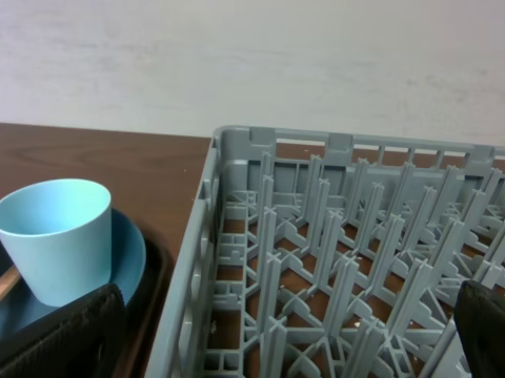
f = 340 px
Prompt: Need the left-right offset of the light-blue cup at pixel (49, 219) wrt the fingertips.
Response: Left 19.2 centimeters.

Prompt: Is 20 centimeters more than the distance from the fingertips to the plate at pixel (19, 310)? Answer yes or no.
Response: No.

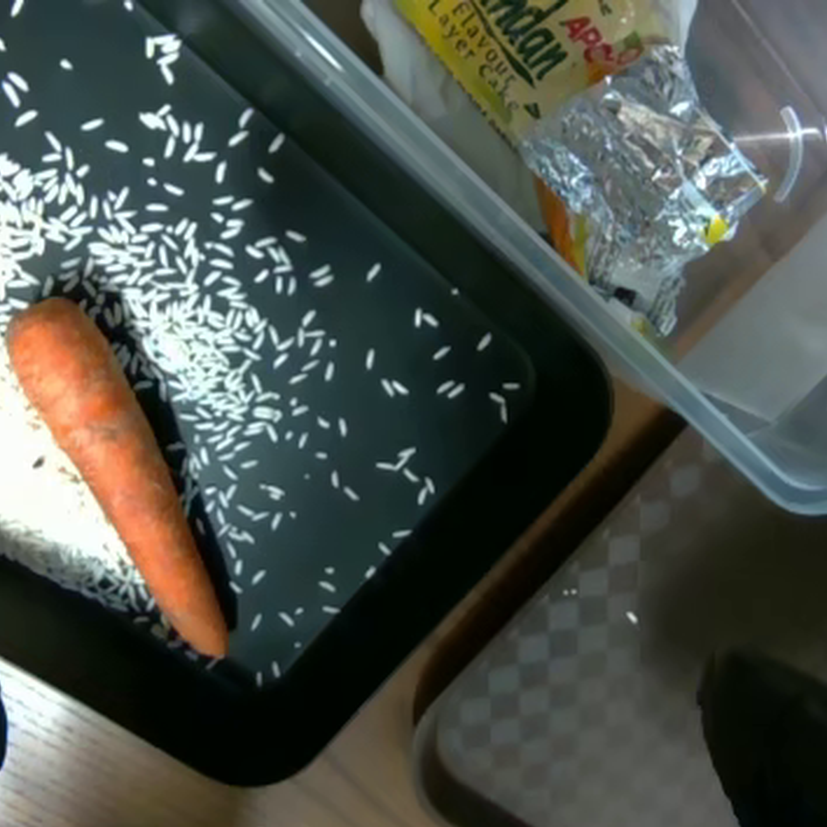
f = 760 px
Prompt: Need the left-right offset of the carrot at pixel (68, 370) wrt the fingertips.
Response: Left 8.0 centimeters.

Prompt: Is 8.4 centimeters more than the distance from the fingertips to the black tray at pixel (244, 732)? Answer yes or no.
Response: No.

